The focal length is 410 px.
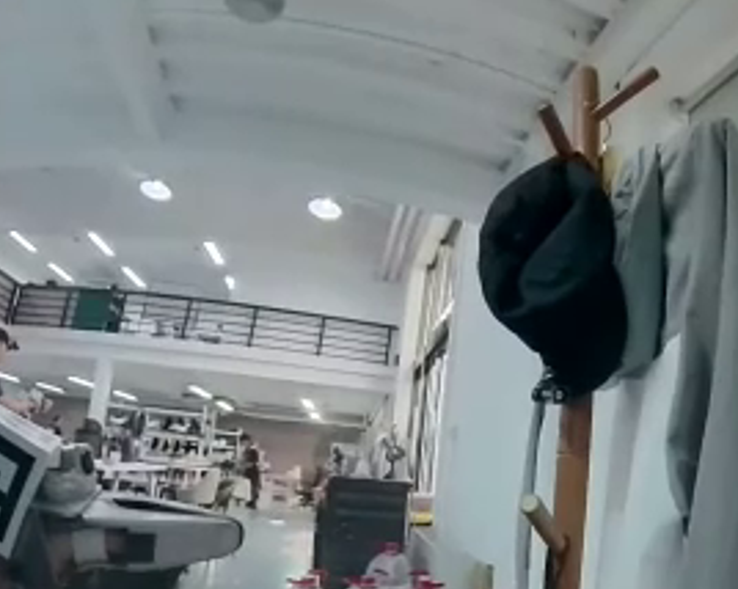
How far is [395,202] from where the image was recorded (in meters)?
2.489

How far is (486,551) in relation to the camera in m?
1.739

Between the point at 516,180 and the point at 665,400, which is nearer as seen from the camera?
the point at 665,400

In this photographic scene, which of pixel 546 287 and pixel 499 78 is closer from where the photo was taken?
pixel 546 287

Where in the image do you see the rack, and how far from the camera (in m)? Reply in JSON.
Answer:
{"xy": [576, 505], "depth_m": 0.292}

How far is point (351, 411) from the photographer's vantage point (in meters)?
5.310

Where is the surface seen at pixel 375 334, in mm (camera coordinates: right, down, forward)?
(79, 500, 5511)

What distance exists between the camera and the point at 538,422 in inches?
21.36

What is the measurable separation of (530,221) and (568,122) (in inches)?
66.41

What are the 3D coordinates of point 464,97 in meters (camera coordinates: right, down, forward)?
(0.404, -0.973, 2.055)

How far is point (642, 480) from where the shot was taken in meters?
0.226

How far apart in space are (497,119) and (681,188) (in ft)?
6.830

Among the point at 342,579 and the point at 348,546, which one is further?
the point at 348,546

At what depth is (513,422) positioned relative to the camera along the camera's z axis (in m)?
1.774

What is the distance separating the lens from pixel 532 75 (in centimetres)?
181.7

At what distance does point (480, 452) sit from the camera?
2146mm

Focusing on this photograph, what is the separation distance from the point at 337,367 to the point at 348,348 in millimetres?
278

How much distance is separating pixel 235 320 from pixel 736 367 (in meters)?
5.906
